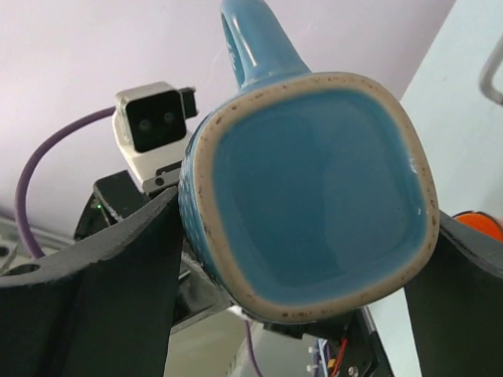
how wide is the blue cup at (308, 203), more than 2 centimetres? yes
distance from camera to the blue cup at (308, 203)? 8.1 centimetres
